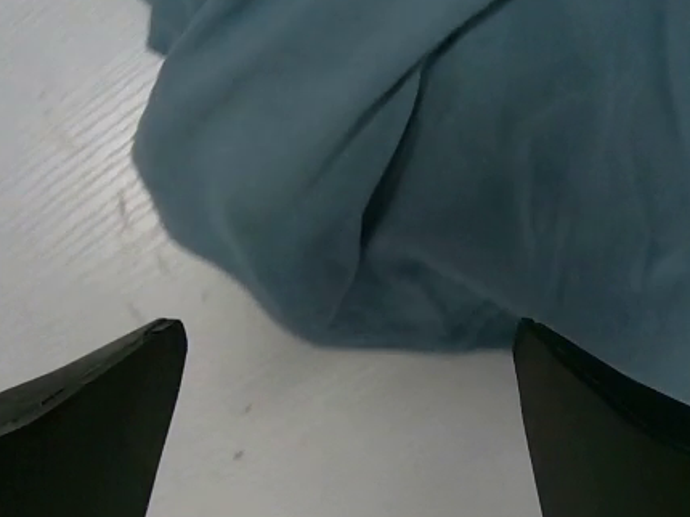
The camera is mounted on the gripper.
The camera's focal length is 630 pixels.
Prompt: Tell me how far into the scene pixel x=456, y=270 sits, measured from the camera. Use centimetres.
Response: 23.1 cm

Prompt: Between pixel x=507, y=302 and pixel x=525, y=15, what's the distance? Use centimetres.
Response: 10.2 cm

Prompt: Estimate the camera's range to pixel x=219, y=71. Use centimetres.
Response: 20.7 cm

Prompt: Please tell me the depth of pixel x=525, y=15 as seen from the camera. Use centimetres.
Response: 21.2 cm

Prompt: Tell which is farther away: pixel x=233, y=443 or pixel x=233, y=260.
Response: pixel x=233, y=443

